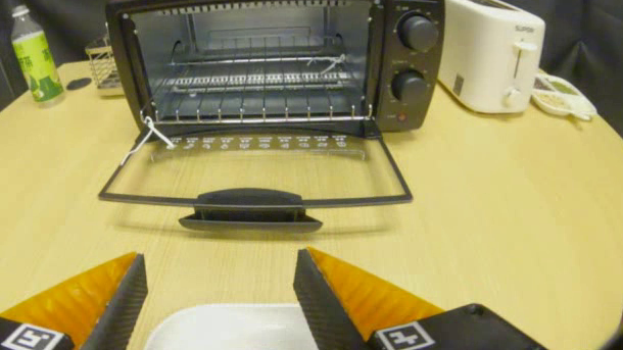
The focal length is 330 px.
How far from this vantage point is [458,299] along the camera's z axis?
0.232m

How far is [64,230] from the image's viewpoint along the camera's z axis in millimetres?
249

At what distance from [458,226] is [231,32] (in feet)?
1.392

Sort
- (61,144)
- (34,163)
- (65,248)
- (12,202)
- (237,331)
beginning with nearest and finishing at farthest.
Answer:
(237,331)
(65,248)
(12,202)
(34,163)
(61,144)

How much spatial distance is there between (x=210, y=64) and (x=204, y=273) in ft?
1.088

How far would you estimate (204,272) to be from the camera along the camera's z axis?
0.793ft

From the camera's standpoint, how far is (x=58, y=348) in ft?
0.187

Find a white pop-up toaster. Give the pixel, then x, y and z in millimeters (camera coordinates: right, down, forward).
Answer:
(490, 51), at (249, -167, 366)

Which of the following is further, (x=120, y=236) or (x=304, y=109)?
(x=304, y=109)

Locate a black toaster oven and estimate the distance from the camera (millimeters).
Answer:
(274, 53), 458 millimeters

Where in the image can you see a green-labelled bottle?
(36, 57)

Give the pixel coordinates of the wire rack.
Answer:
(258, 94)

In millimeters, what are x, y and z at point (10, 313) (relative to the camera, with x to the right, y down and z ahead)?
(-89, 58, 66)

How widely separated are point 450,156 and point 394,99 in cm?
10.5

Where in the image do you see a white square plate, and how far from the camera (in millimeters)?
(192, 349), 189 millimeters

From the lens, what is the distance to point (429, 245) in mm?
275

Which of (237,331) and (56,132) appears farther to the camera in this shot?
(56,132)

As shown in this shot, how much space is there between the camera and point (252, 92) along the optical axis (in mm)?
390

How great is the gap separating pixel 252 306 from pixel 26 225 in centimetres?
24.6

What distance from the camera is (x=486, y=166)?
355 mm

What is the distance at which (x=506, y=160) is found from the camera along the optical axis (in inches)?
14.31

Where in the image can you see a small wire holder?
(103, 64)

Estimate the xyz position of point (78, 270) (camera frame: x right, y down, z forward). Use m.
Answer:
(-0.185, 0.102, 0.220)
